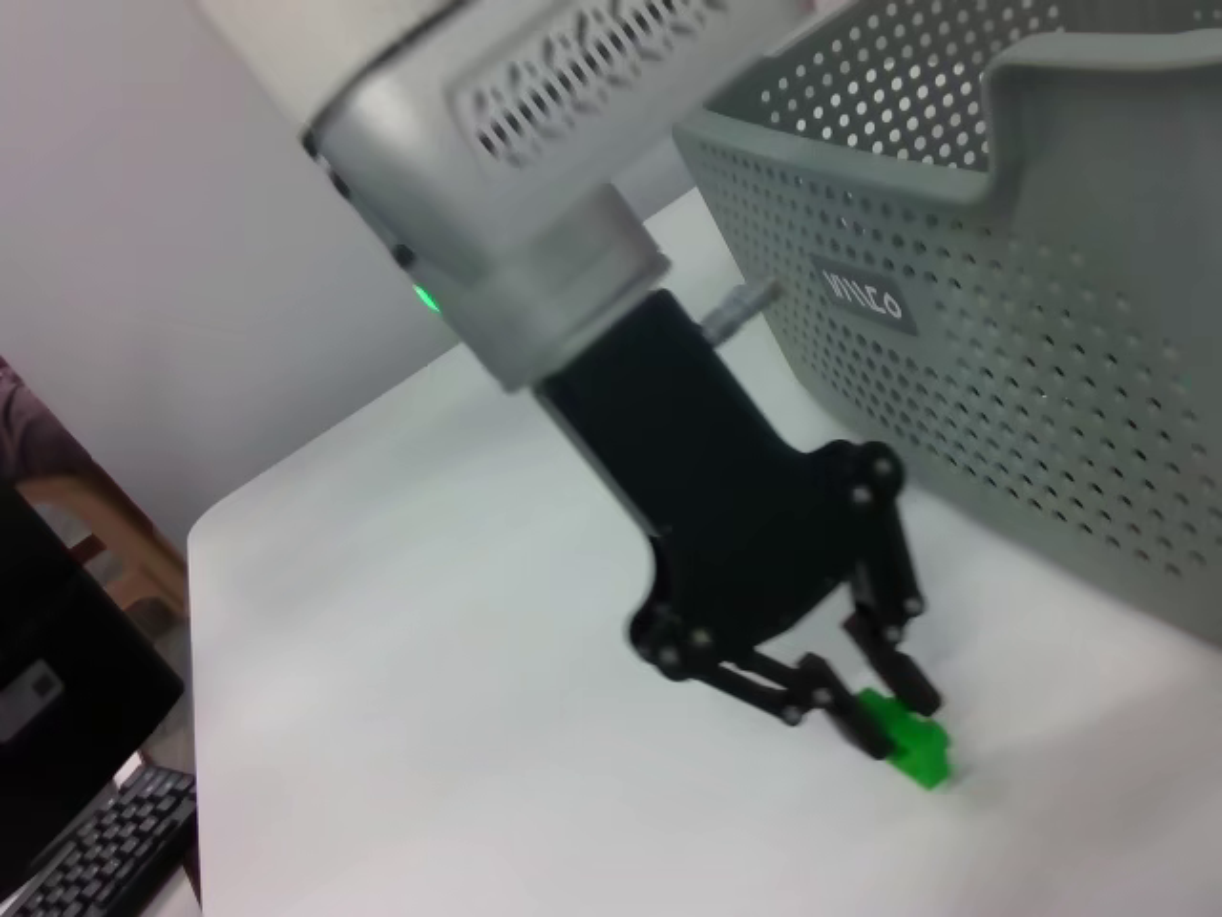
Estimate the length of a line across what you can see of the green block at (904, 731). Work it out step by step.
True size ~ 1.6 cm
Opposite edges: (886, 760), (917, 714)
Apparent size = sqrt((917 - 886)**2 + (760 - 714)**2) = 55 px
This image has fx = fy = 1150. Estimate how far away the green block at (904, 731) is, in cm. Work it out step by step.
Distance from the camera = focal length * true size / apparent size = 1150 * 1.6 / 55 = 33.5 cm
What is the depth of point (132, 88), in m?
0.722
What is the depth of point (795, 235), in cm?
39.2
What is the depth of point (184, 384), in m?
0.809
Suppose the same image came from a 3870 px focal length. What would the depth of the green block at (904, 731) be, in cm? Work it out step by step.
Distance from the camera = focal length * true size / apparent size = 3870 * 1.6 / 55 = 112.6 cm
